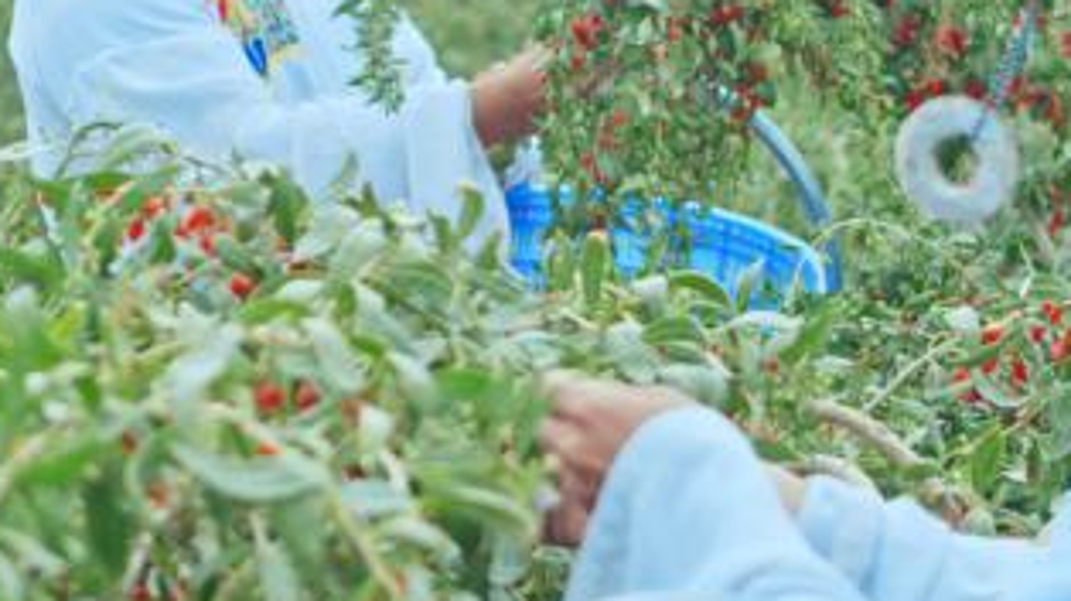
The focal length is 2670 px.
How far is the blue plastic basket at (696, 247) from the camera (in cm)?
295.7
